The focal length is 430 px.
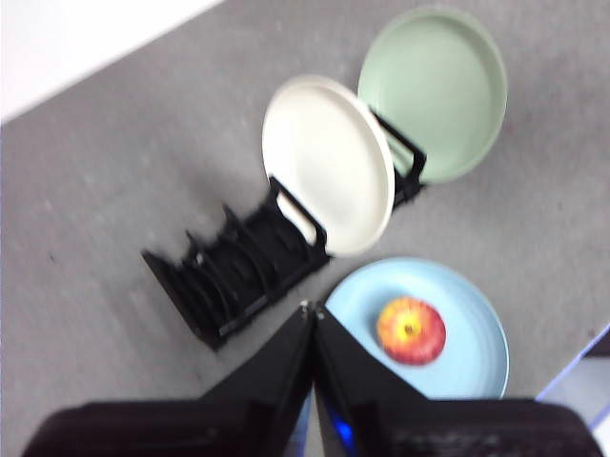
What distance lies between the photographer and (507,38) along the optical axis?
0.70 meters

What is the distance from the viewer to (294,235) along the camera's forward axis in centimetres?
54.3

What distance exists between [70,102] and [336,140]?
49.4cm

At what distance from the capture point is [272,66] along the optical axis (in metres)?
0.71

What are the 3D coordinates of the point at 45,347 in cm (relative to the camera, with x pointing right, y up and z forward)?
(-32.1, -14.2, 52.3)

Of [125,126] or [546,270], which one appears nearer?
[546,270]

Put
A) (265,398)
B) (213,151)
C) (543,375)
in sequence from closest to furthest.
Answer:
(265,398) < (543,375) < (213,151)

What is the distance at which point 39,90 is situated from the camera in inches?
28.07

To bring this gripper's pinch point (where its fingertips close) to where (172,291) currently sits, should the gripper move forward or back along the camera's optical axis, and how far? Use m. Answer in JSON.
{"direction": "forward", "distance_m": 0.331}

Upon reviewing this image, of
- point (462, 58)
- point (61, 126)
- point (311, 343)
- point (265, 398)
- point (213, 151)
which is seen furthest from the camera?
point (61, 126)

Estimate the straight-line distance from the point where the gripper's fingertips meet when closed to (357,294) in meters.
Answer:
0.39

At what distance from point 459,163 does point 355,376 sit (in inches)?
18.98

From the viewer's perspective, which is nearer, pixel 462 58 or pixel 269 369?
pixel 269 369

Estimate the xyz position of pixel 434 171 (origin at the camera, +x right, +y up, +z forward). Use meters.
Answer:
(0.153, 0.072, 0.544)

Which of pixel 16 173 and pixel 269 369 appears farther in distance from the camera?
pixel 16 173

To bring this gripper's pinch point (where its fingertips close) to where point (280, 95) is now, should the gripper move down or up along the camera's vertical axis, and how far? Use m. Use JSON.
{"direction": "up", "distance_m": 0.175}

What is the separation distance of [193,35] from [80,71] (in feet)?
0.65

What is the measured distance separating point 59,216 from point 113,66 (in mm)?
294

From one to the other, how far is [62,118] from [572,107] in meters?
0.78

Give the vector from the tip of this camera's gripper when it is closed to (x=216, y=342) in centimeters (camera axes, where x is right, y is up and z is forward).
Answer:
(-10.7, -10.1, 35.6)

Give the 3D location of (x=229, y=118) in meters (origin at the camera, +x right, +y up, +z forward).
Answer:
(-0.128, 0.171, 0.667)

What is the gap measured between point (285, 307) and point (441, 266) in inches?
7.78

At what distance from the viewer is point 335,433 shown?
0.09 meters

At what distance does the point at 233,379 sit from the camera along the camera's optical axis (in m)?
0.09

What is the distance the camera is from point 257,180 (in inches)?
24.11

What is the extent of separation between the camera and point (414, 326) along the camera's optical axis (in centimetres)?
43.9

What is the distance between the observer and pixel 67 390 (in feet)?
1.63
